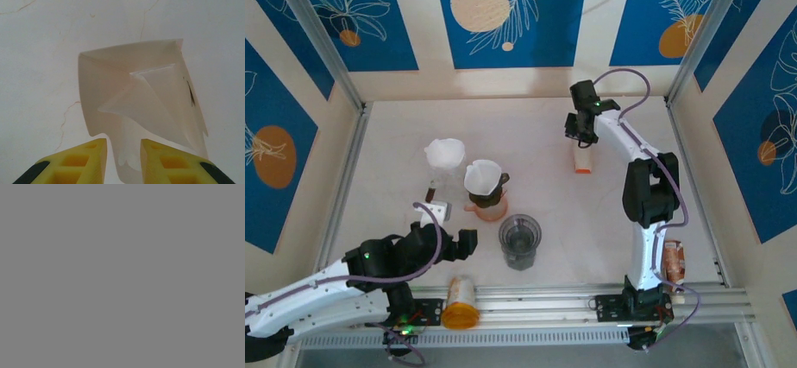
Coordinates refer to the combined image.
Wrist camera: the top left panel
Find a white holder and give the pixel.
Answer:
(103,73)

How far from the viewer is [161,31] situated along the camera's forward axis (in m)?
0.195

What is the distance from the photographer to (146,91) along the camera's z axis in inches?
7.84

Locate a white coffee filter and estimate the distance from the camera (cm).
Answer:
[132,127], 20.0 cm

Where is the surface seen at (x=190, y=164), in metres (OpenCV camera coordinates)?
(0.028, 0.030, 0.062)

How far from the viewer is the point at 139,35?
20.0 centimetres

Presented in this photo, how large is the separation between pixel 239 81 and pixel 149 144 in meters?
0.167

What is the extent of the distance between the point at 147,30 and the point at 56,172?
19.0 centimetres

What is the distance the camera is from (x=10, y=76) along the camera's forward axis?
23.3 cm

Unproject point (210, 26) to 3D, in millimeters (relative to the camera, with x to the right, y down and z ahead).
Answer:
(110, -82, 186)

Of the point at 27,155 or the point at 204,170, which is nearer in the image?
the point at 204,170

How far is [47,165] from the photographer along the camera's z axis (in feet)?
0.200

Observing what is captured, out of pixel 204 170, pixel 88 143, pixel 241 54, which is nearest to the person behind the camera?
pixel 204 170

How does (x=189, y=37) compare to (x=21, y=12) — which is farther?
(x=21, y=12)

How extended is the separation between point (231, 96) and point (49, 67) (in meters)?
0.248

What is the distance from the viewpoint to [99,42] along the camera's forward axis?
0.209m

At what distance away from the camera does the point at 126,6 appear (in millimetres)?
203

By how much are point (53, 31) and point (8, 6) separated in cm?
8.8

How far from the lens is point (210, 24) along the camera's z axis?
0.186 meters
